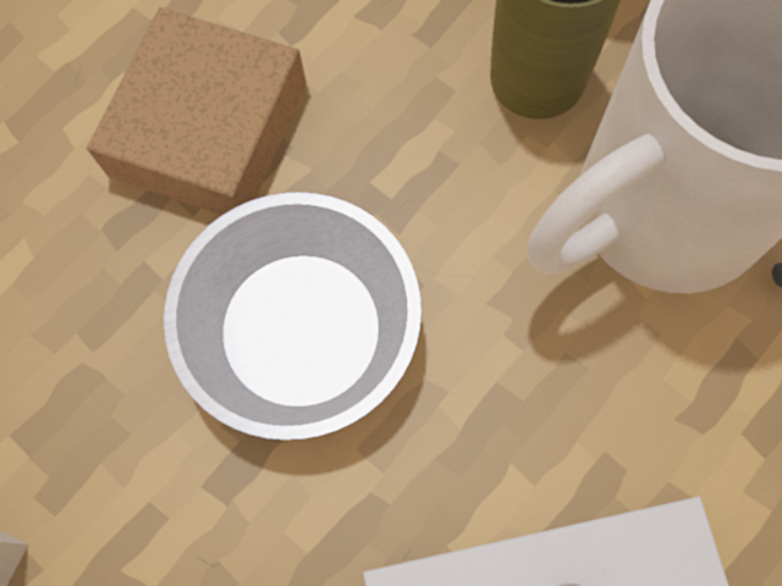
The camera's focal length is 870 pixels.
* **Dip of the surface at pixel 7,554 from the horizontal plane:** 90 degrees
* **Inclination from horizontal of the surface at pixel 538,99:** 87 degrees
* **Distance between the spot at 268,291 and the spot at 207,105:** 6.9 centimeters
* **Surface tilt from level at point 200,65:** 0 degrees
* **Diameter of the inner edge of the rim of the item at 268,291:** 7.5 centimeters
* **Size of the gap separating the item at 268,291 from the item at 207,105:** 0.6 centimeters
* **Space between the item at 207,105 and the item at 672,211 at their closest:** 10.1 centimeters
